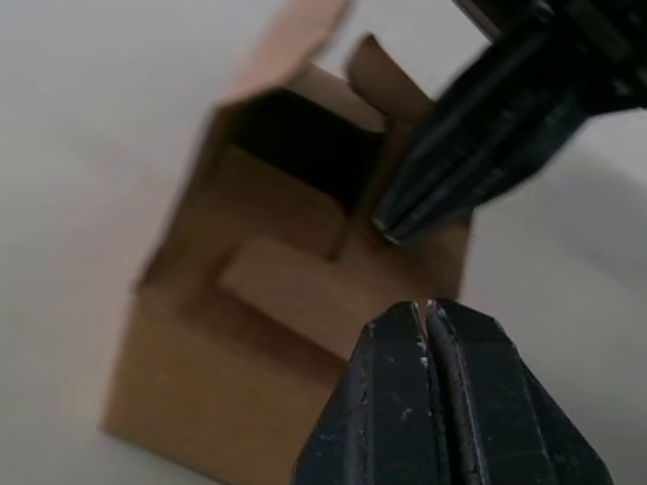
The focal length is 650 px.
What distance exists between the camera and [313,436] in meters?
0.068

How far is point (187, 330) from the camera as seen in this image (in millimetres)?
139

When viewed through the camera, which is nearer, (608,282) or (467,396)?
(467,396)

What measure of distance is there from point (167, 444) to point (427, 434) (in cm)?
11.9

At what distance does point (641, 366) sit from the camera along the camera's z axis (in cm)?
28.8

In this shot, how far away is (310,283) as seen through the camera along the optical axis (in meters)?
0.147

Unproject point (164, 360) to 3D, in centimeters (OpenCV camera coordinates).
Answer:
(-3.5, 2.6, 14.7)

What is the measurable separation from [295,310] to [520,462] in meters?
0.086

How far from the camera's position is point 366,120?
0.559ft

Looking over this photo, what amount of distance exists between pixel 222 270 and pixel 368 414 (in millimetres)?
84

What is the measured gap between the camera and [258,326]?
0.142m

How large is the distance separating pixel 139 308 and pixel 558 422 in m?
0.097

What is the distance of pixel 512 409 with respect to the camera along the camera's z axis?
2.53 inches

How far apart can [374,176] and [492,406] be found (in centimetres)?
10.8

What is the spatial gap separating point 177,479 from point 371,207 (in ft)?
0.284

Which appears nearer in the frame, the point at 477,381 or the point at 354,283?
the point at 477,381

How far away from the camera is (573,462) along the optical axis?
62 mm

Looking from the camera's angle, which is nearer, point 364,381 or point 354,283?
point 364,381

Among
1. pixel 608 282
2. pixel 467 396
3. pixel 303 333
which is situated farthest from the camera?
pixel 608 282

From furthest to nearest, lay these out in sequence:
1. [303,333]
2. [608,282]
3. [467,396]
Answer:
[608,282] → [303,333] → [467,396]

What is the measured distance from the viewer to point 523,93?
0.542 feet

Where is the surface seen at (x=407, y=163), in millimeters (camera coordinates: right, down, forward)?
(21, -20, 162)

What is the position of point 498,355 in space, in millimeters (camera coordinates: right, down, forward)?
(20, 13, 71)
